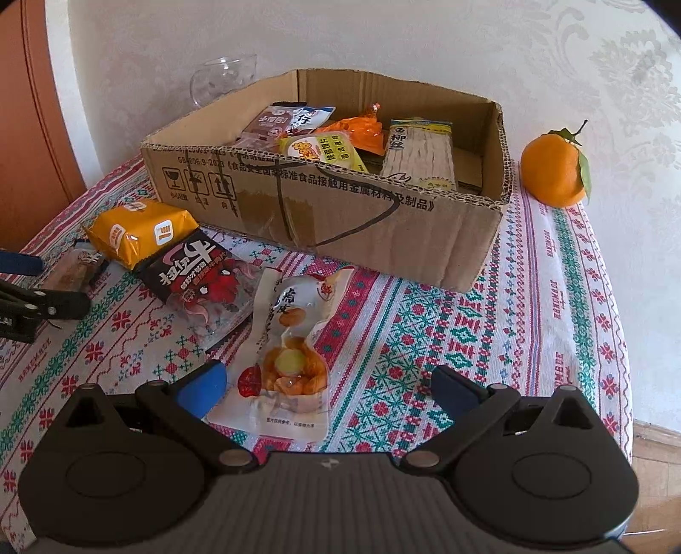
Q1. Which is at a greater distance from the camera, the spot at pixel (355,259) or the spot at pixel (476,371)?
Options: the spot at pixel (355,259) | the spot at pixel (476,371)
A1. the spot at pixel (355,259)

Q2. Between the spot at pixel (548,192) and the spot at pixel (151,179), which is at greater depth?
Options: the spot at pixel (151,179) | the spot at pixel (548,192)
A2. the spot at pixel (548,192)

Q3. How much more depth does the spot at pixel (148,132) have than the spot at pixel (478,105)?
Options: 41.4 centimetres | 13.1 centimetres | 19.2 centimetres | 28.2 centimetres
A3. 28.2 centimetres

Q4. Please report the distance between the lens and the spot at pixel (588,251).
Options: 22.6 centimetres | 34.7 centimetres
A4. 22.6 centimetres

